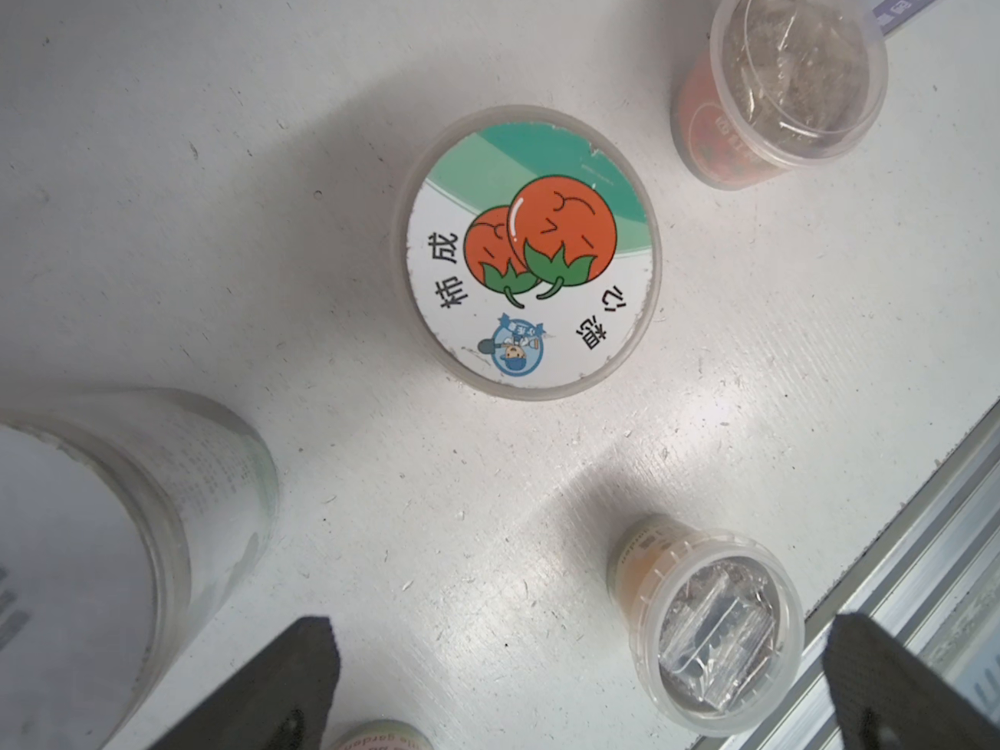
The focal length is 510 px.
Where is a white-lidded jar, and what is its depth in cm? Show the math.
Pixel: (704, 595)
Opposite edges: (631, 646), (796, 591)
Apparent size = sqrt((796 - 631)**2 + (646 - 591)**2) = 174 px
Real size ~ 7.0 cm
Distance from the camera = focal length * real size / apparent size = 510 * 7.0 / 174 = 20.5 cm
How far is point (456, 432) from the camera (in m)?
0.232
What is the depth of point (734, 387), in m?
0.270
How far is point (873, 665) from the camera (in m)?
0.077
